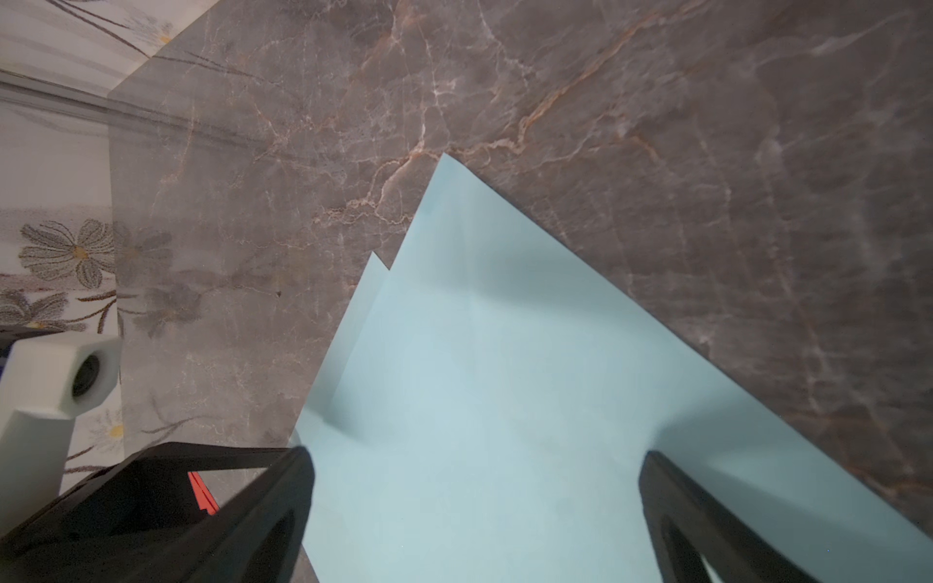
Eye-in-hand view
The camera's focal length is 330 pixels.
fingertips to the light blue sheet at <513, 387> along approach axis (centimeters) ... 2.8
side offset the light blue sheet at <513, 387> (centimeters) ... right by 1.4
